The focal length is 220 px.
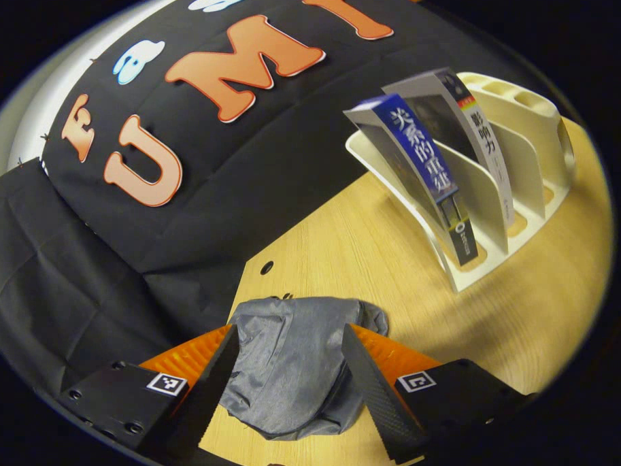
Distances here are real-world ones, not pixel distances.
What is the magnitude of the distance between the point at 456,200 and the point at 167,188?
739mm

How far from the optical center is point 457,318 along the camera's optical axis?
0.21 meters

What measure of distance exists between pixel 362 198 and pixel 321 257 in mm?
221

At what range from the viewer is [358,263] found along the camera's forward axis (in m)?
0.41

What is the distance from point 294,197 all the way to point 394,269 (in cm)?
43.7

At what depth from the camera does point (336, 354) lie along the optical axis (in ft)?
0.75

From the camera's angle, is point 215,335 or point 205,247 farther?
point 205,247

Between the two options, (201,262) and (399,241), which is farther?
(201,262)

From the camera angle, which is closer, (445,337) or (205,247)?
(445,337)

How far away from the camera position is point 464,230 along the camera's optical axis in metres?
0.20

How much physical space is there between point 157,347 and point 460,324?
1.07 metres

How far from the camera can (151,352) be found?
0.62 metres

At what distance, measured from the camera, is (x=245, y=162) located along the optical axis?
58.3 centimetres

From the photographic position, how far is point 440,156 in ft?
0.52

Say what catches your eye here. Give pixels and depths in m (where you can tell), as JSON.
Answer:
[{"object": "table", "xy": [368, 262], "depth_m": 0.398}, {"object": "rack", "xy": [521, 160]}, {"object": "white book", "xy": [480, 143]}, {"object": "grey bag", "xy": [286, 360], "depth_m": 0.276}, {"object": "blue book", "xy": [419, 170]}]

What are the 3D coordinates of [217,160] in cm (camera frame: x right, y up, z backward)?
(-26.3, 24.5, -56.1)

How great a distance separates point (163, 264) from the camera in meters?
0.76

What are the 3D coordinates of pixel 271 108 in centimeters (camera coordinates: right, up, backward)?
(-9.3, 38.3, -49.2)
